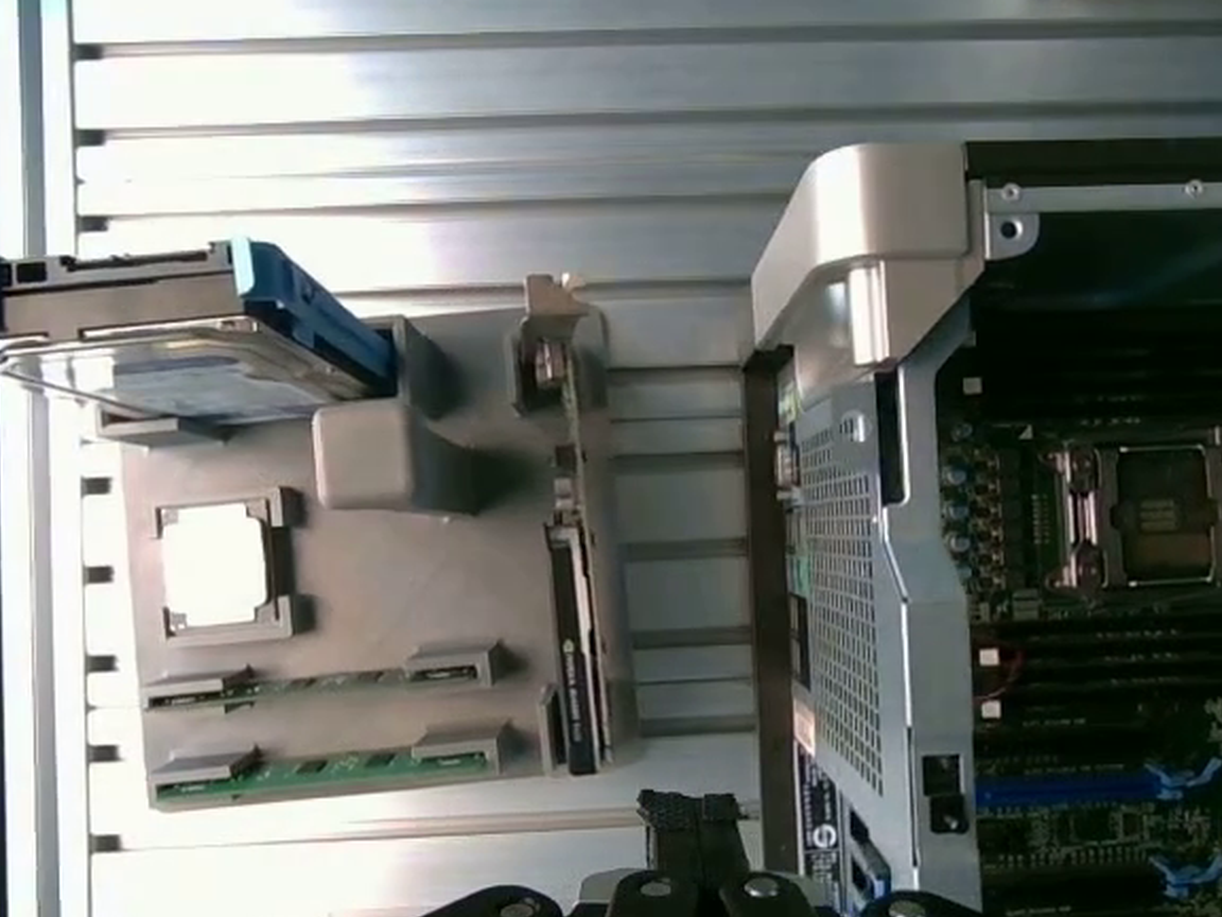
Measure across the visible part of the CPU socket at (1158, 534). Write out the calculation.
Physical span ≈ 6.5 cm
Edge pixels: (1153, 439), (1161, 588)
Apparent span = √((1161 − 1153)² + (588 − 439)²) = 149 px
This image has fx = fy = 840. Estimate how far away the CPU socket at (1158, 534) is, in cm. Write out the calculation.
Depth = focal length × physical span / apparent span = 840 × 6.5 / 149 = 36.6 cm
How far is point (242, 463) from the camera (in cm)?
36.8
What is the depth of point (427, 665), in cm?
35.1
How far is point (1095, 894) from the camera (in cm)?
36.0
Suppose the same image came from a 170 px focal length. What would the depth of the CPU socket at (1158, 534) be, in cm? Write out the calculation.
Depth = focal length × physical span / apparent span = 170 × 6.5 / 149 = 7.4 cm
